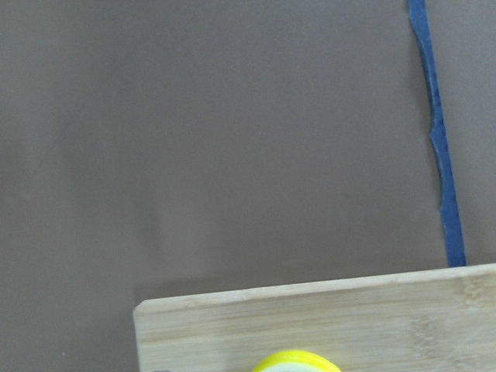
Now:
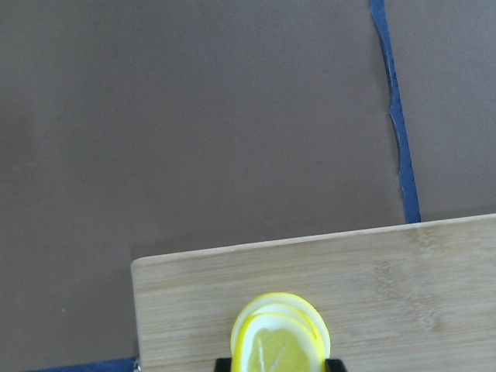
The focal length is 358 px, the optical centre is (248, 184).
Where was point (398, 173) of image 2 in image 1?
[440, 207]
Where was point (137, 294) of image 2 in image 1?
[141, 345]
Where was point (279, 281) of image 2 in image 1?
[299, 335]
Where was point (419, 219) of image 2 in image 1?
[464, 262]
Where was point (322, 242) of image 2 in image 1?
[350, 292]
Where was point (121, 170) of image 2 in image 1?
[123, 203]
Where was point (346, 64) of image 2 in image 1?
[378, 79]
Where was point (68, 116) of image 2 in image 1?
[65, 142]
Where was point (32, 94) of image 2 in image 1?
[25, 118]
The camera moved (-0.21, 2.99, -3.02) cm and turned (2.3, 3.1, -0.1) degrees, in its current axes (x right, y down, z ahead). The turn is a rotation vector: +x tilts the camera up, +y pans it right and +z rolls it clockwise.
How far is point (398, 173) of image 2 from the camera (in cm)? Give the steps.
Same point in image 1: (440, 207)
Lens distortion: small
Without the rotation = (440, 207) rotated by (-2.3, -3.1, 0.1) degrees = (416, 221)
Shift in y = 221 - 173 = 48 px
Pixels from centre = 221 - 184 = 37 px
Depth = (focal length · move down - pixels from centre · move ahead) / shift = (358 · 2.99 - 37 · (-3.02)) / 48 = (1070.42 - (-111.74)) / 48 = 1182.16 / 48 = 24.6 cm
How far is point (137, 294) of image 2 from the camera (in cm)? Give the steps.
Same point in image 1: (141, 345)
Lens distortion: small
Without the rotation = (141, 345) rotated by (-2.3, -3.1, 0.1) degrees = (117, 366)
Shift in y = 366 - 294 = 72 px
Pixels from centre = 366 - 184 = 182 px
Depth = (focal length · move down - pixels from centre · move ahead) / shift = (358 · 2.99 - 182 · (-3.02)) / 72 = (1070.42 - (-549.64)) / 72 = 1620.06 / 72 = 22.5 cm
